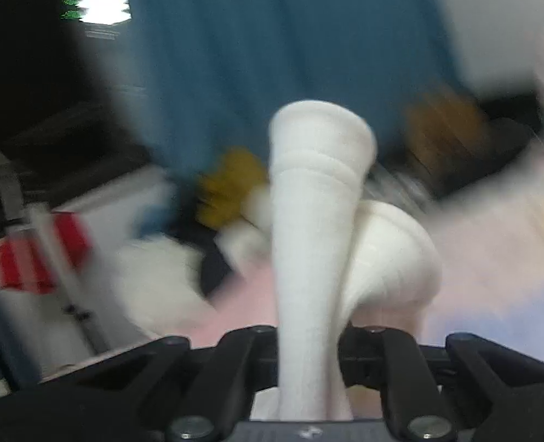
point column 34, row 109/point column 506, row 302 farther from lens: point column 34, row 109
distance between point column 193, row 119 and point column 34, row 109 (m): 0.83
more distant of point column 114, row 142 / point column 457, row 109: point column 114, row 142
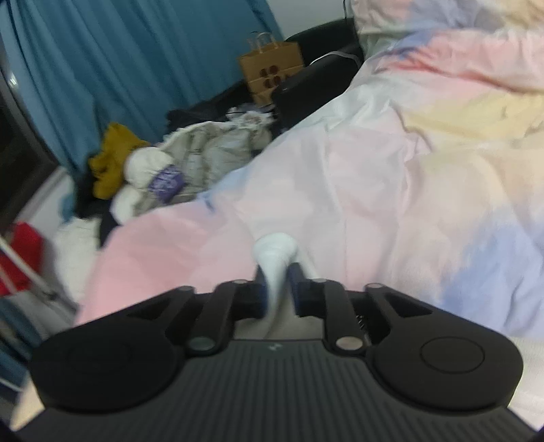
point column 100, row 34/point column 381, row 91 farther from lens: point column 100, row 34
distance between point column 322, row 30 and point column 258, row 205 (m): 1.29
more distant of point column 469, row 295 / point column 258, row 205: point column 258, row 205
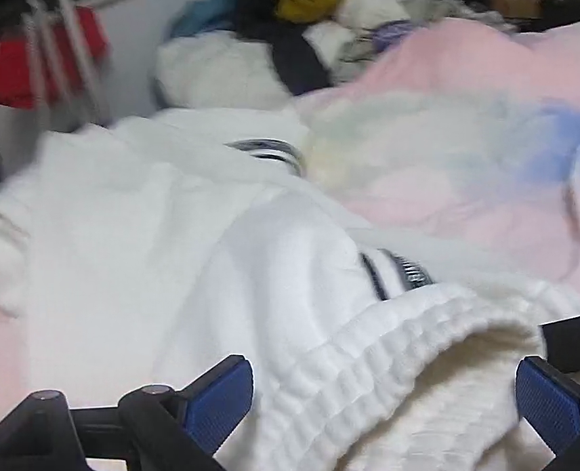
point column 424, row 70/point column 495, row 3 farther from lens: point column 495, row 3
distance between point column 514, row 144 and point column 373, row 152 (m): 0.15
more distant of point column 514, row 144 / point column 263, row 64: point column 263, row 64
